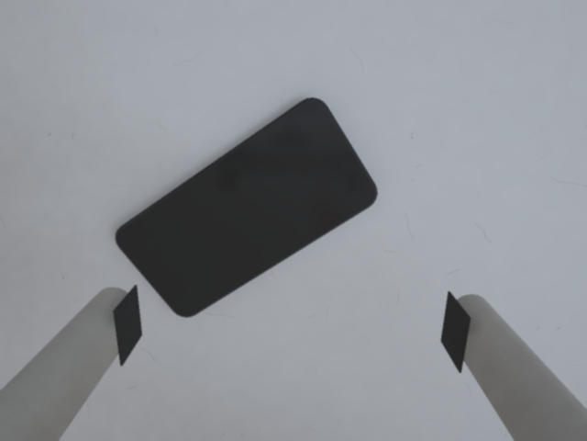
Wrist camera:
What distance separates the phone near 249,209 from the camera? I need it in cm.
24.7
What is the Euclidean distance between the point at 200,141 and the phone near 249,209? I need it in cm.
5.1
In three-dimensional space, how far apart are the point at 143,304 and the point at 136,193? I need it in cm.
7.9
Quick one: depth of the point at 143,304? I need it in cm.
27.5
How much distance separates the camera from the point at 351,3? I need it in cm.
22.0
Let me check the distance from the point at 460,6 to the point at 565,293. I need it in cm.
20.0
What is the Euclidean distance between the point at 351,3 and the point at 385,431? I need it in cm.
29.9
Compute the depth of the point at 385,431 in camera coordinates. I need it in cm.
30.8
